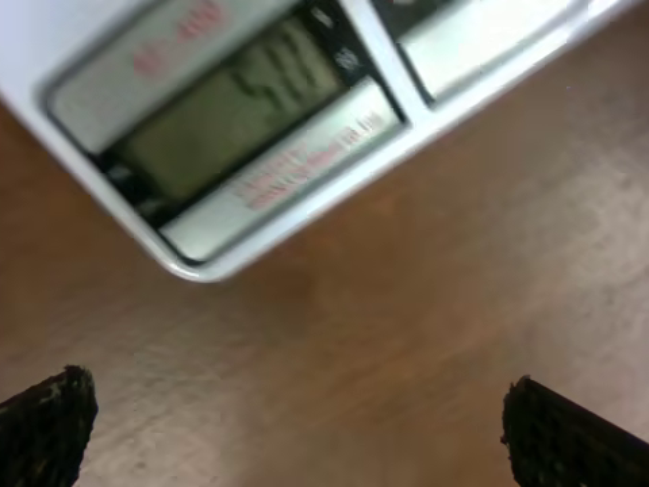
[request] Give the vertical distance between the gripper's pointing direction and the scale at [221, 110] in the hand-mounted camera view. [inches]
[reply] Up by 2.2 inches
[request] The scale is on the left or the right of the end effector?
[reply] Left
[request] How far ahead along the tool axis is the scale from the TCP (inches)?
[reply] Approx. 1.4 inches
